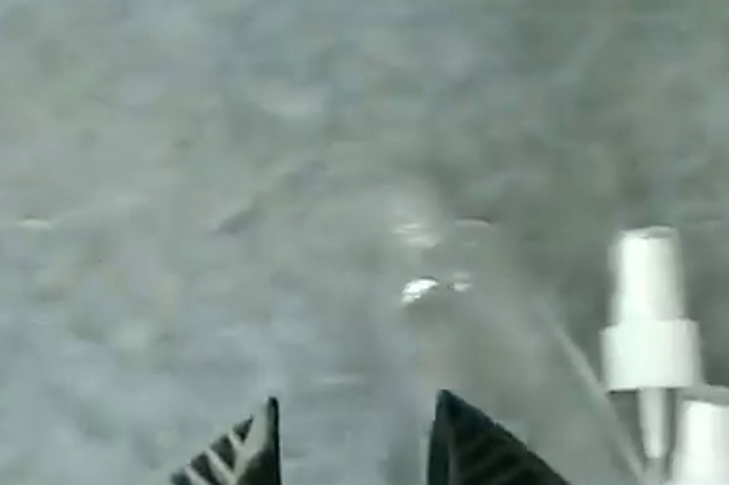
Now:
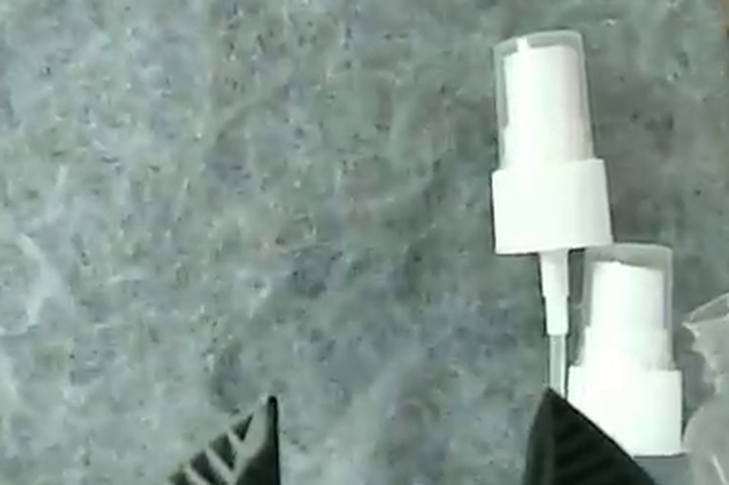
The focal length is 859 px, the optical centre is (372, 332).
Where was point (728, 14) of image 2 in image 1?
out of view
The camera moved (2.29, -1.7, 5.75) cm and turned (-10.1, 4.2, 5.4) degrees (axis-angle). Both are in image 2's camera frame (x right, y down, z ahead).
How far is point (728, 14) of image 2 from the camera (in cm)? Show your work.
In image 1: out of view, so can't triangulate
Depth by eye ≈ 17.7 cm
